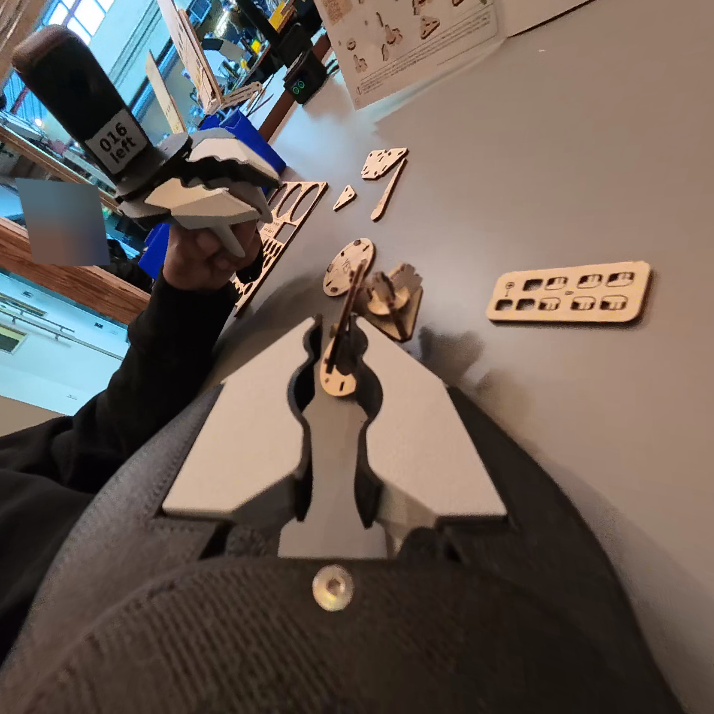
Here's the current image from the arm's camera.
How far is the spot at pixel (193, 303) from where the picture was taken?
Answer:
It's roughly 33.4 centimetres from the lens.
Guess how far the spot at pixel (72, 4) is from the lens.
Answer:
The depth is 425.8 centimetres.
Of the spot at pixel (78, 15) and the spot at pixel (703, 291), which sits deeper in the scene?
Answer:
It would be the spot at pixel (78, 15).
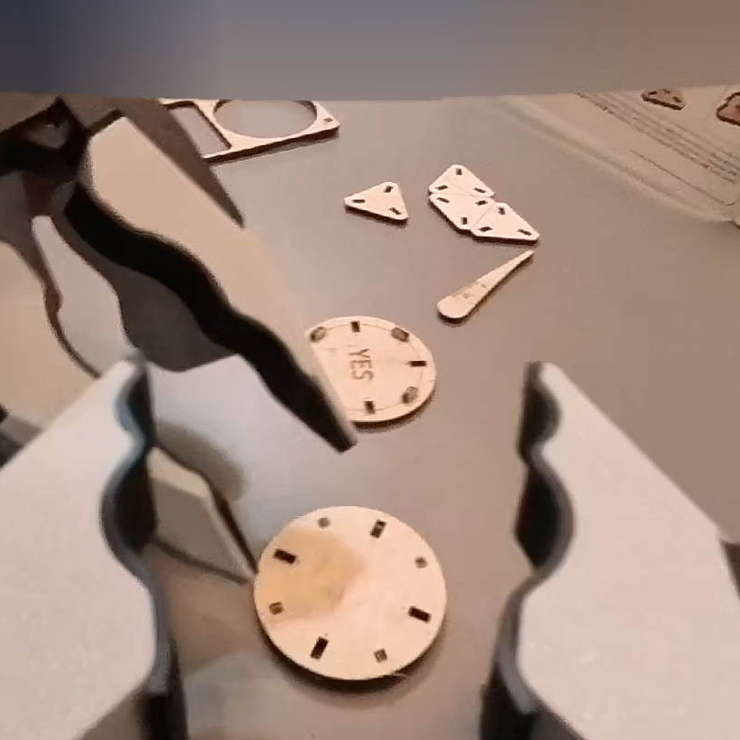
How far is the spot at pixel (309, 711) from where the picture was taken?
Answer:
It's roughly 18.0 centimetres from the lens.
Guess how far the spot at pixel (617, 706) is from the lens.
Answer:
The depth is 6.8 centimetres.
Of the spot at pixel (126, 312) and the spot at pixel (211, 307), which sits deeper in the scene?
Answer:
It would be the spot at pixel (126, 312).
